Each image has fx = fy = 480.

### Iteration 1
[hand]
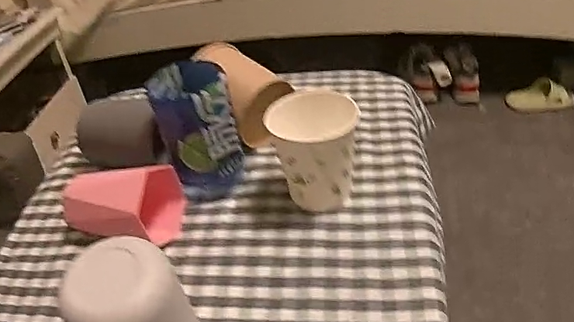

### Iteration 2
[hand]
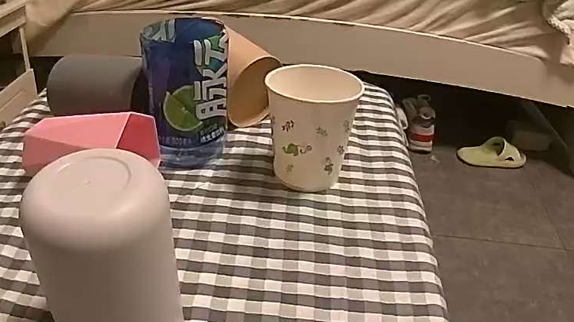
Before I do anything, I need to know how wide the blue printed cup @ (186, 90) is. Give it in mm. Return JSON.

{"result_mm": 62}

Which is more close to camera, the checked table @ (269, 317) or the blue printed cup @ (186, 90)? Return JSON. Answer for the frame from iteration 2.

{"result": "checked table"}

